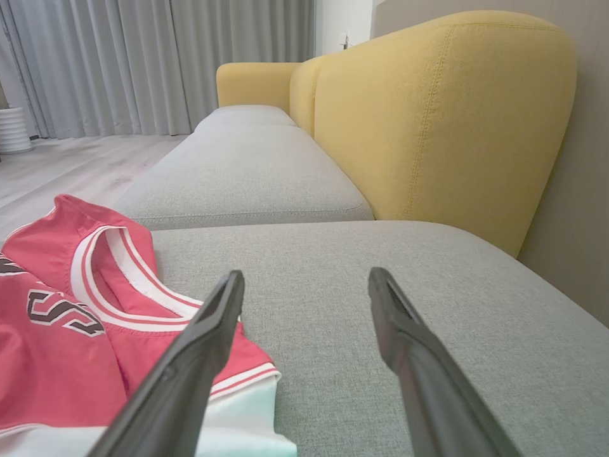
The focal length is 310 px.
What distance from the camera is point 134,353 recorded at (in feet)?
0.676

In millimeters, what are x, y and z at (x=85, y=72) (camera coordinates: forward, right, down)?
(3239, -2236, -1595)

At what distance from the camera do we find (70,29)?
3.094 m

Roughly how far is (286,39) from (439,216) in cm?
338.7

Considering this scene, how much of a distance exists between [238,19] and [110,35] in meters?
1.269

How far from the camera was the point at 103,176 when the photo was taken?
2.056 m

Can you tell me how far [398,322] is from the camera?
83mm

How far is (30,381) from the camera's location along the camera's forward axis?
6.80 inches

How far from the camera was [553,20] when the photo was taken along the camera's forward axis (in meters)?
0.617

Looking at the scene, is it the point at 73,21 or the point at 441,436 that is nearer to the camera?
the point at 441,436

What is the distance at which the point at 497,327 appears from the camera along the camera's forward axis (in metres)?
0.268

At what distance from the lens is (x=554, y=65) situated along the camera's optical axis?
1.690 feet

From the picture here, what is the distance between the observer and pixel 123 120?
346.8cm

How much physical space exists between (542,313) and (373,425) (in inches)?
8.53

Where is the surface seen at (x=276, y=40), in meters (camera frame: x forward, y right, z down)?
(3.353, -0.284, -1.933)

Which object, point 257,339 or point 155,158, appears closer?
point 257,339

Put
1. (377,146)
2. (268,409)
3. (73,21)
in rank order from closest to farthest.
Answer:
(268,409) < (377,146) < (73,21)

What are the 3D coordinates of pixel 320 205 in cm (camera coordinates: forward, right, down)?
(63.7, 3.1, -4.6)

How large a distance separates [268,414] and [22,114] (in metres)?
3.716

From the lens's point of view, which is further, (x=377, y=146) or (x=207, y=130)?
(x=207, y=130)

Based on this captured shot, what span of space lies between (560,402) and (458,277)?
0.501 ft

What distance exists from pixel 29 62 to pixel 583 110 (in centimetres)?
440.5

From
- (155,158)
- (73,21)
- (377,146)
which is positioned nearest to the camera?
(377,146)
